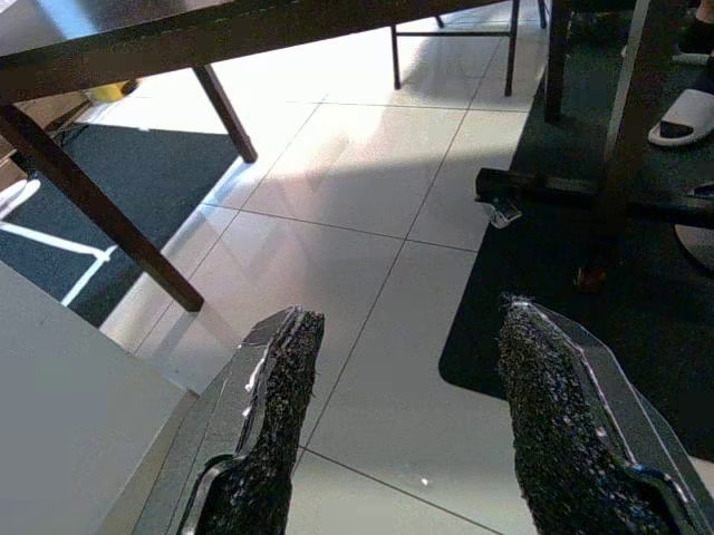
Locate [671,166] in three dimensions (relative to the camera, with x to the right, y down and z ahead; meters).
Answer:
(0.688, -0.232, 1.012)

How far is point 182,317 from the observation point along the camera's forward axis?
110.4 centimetres

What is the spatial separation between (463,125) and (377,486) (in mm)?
957

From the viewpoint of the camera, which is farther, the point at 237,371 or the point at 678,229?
the point at 678,229

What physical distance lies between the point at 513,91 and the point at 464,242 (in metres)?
0.560

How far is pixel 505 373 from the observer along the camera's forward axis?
0.104m

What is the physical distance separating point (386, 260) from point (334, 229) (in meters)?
0.183

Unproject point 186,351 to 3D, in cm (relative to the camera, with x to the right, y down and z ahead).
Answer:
(-41.7, 19.3, 104.2)

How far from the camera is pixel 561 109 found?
120.0cm

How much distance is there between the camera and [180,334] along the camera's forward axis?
1.073 m

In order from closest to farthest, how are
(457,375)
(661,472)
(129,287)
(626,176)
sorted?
(661,472)
(626,176)
(457,375)
(129,287)

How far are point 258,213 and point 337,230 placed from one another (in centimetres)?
25.7

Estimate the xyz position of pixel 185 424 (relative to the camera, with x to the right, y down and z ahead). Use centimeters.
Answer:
(-3.0, 2.5, 7.3)

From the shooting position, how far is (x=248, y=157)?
4.554 ft

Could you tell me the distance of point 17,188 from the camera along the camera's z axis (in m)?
1.617

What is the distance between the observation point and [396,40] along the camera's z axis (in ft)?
4.534

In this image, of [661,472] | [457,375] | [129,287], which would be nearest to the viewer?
[661,472]

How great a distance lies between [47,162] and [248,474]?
36.26 inches

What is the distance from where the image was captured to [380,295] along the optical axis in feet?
3.304

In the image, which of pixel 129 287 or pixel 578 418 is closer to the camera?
pixel 578 418

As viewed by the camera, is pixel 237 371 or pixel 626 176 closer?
pixel 237 371

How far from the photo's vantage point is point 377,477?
79.7 cm

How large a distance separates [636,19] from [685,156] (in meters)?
0.653
